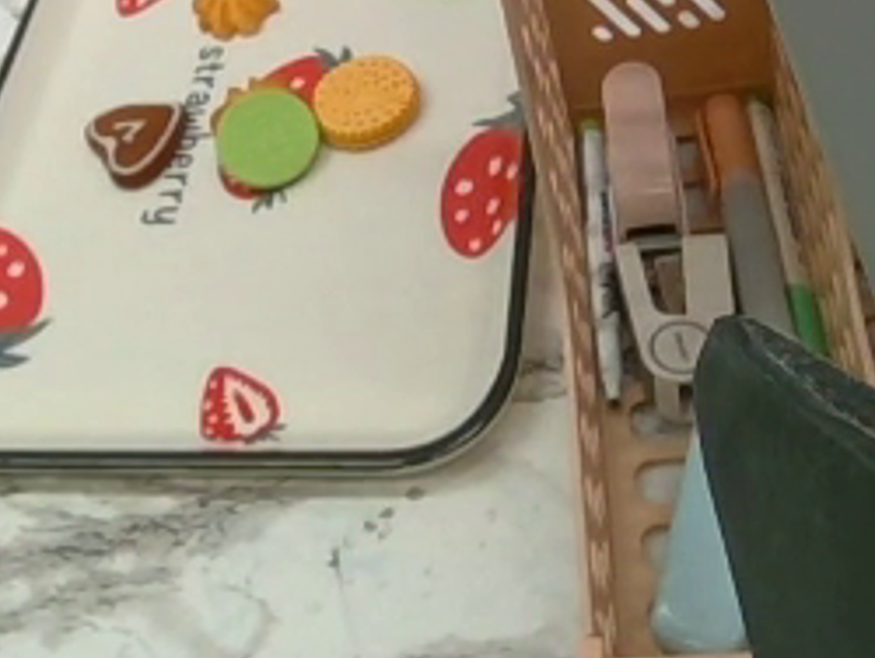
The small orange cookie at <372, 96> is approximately 0.044 m in width.
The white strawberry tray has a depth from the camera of 0.551 m.
